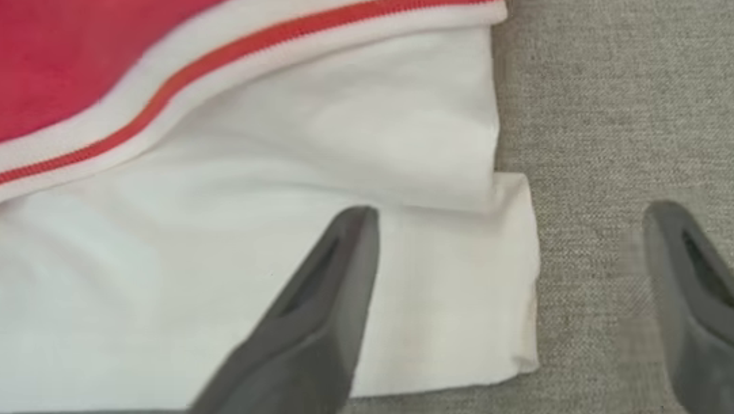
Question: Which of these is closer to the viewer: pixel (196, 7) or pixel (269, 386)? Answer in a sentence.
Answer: Pixel (196, 7) and pixel (269, 386) differ in depth, and the closer of them is pixel (269, 386).

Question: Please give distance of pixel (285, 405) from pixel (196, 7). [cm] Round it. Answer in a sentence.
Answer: A string stretched from pixel (285, 405) to pixel (196, 7) would measure 9 centimeters.

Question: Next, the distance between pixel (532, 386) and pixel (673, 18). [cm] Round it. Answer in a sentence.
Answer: The distance separating pixel (532, 386) and pixel (673, 18) is roughly 12 centimeters.

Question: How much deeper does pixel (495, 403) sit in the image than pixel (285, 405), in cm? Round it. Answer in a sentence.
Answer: The extra depth of pixel (495, 403) over pixel (285, 405) is 6 centimeters.

